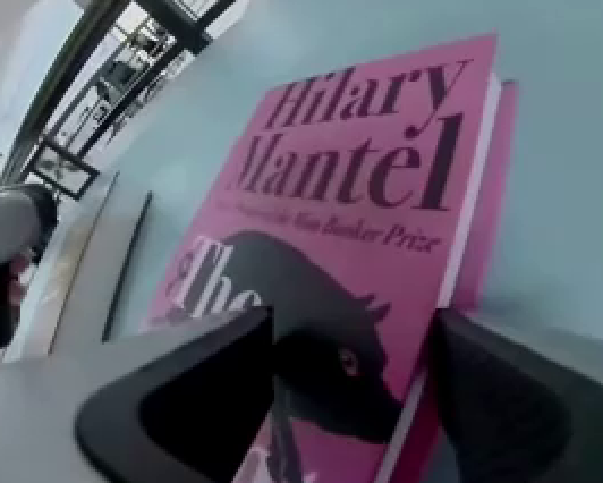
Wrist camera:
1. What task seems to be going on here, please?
The gripper seems to be picking up or putting down a book.
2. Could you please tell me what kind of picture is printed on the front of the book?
A dark animal
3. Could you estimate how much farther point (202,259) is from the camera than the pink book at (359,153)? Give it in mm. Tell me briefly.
Approximately 40 millimeters.
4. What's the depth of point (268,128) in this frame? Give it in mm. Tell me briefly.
About 182 millimeters from the camera.
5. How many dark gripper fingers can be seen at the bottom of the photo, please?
Two fingers
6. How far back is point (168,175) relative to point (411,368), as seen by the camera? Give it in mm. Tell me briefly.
By about 288 millimeters.
